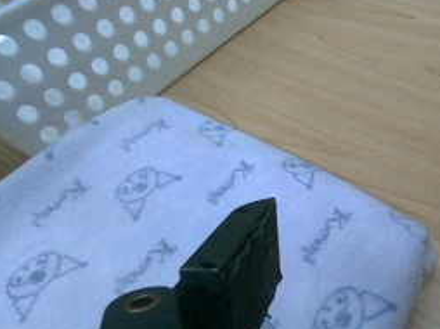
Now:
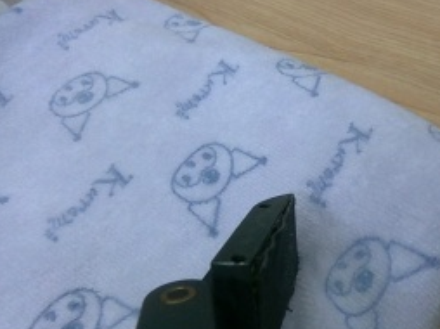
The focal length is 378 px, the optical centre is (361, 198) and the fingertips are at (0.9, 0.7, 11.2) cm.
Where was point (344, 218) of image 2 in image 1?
[329, 273]
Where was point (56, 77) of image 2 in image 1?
[120, 171]
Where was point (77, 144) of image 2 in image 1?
[136, 223]
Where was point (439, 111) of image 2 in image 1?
[403, 195]
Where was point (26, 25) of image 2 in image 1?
[101, 133]
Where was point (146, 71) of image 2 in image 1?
[186, 168]
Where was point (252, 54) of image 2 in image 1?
[264, 155]
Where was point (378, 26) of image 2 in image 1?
[358, 127]
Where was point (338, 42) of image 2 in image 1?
[328, 139]
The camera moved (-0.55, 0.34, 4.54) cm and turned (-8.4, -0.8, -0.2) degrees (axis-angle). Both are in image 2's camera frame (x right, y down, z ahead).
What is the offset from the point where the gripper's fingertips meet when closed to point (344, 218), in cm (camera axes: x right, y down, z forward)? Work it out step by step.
In image 1: (329, 273)
Lens distortion: small
Without the rotation = (329, 273) rotated by (8.4, 0.8, 0.2) degrees = (335, 216)
Disparity in x = 335 − 344 = -9 px, too small to triangulate
Depth by eye ≈ 9.6 cm
Right of the camera = (x − centre x) × depth / focal length = (344 − 361) × 9.6 / 378 = -0.4 cm
Down from the camera = (y − centre y) × depth / focal length = (218 − 198) × 9.6 / 378 = 0.5 cm
Offset = (right, down, depth) − fingertips = (-0.4, 0.5, 9.6) − (0.9, 0.7, 11.2) = (-1.3, -0.2, -1.6) cm
Is that point where the fingertips would close? yes
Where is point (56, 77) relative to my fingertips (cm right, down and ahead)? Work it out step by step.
In image 1: (120, 171)
Lens distortion: small
Without the rotation = (120, 171) rotated by (8.4, 0.8, 0.2) degrees = (122, 114)
Disparity in x = 122 − 56 = 66 px
Pixels from centre = 122 − 361 = -239 px
Depth = (focal length × move right − pixels from centre × move ahead) / disparity = (378 × (-0.55) − (-239) × 4.54) / 66 = (-207.9 − (-1085.06)) / 66 = 877.16 / 66 = 13.3 cm
Right of the camera = (x − centre x) × depth / focal length = (56 − 361) × 13.3 / 378 = -10.7 cm
Down from the camera = (y − centre y) × depth / focal length = (77 − 198) × 13.3 / 378 = -4.3 cm
Offset = (right, down, depth) − fingertips = (-10.7, -4.3, 13.3) − (0.9, 0.7, 11.2) = (-11.6, -5.0, 2.1) cm
Is that point where the fingertips would close? no
